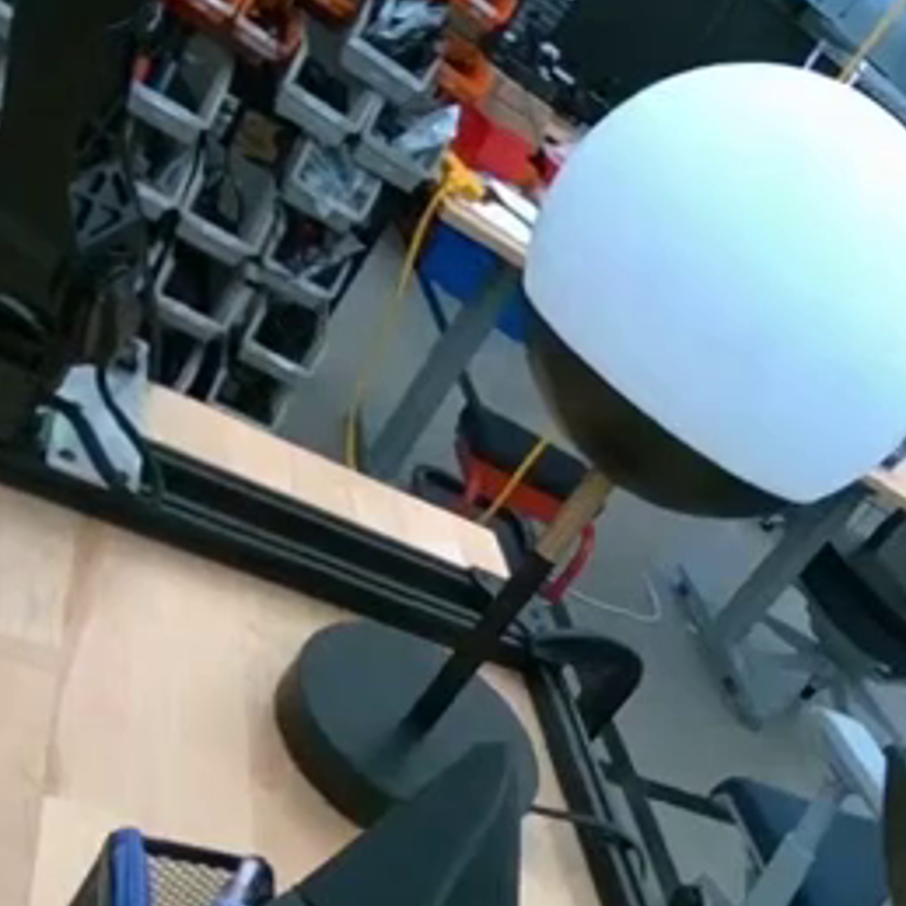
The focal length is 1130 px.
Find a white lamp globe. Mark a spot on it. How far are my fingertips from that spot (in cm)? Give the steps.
Where the fingertips would meet: pixel (694, 790), depth ≈ 10.9 cm
White lamp globe: pixel (746, 288), depth ≈ 44.8 cm
Forward = object depth - fingertip depth = 44.8 - 10.9 = 33.9 cm
Right of the fingertips ≈ 5.4 cm
Down from the fingertips ≈ -14.2 cm
Straight-line distance = √(forward² + right² + down²) = √(33.9² + 5.4² + (-14.2)²) = 37.1 cm
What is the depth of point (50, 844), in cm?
44.1
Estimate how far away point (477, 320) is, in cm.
261.7
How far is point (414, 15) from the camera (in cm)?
196.9
